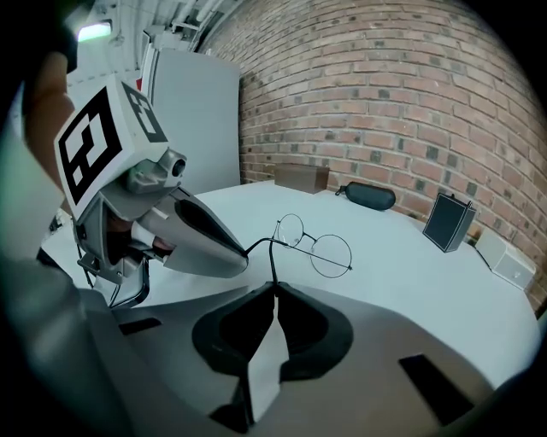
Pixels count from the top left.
Depth estimate for point (326, 216), please. -> Seen from the camera, point (326, 216) lies at a depth of 31.3 centimetres.
Quick one: depth of point (338, 235)? -> Point (338, 235) appears at a camera distance of 24.3 centimetres.
Need to know the nearer one: point (202, 148) or point (259, 173). -> Checking point (202, 148) against point (259, 173), the one with less depth is point (202, 148).
what depth is point (370, 223) at -> Looking through the camera, point (370, 223) is about 28.5 centimetres away.
